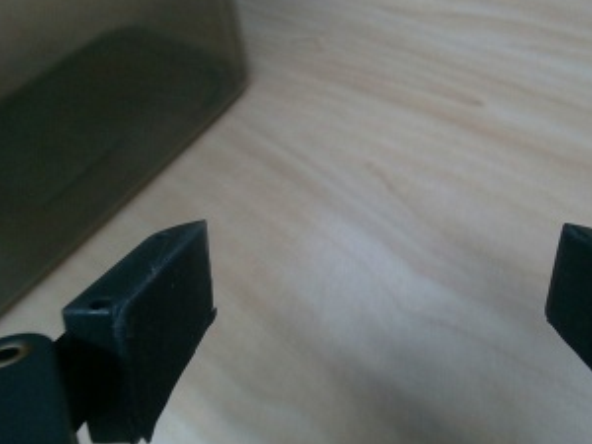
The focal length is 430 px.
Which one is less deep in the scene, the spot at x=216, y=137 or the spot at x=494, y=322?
The spot at x=494, y=322.

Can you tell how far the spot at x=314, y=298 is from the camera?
153 mm.

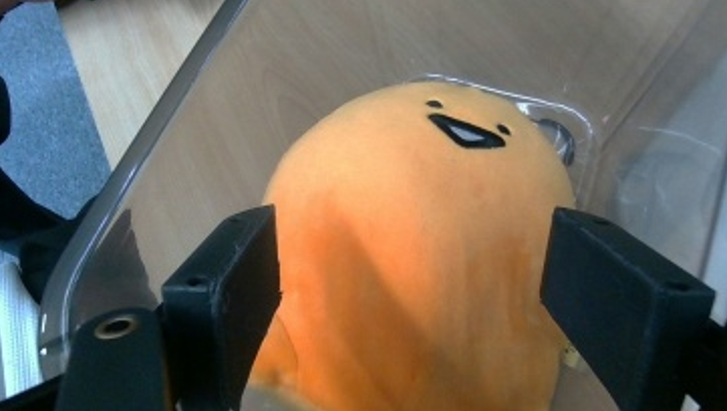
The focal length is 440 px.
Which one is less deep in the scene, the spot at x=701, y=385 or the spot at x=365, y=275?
The spot at x=701, y=385.

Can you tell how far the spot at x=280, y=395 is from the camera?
115 mm.

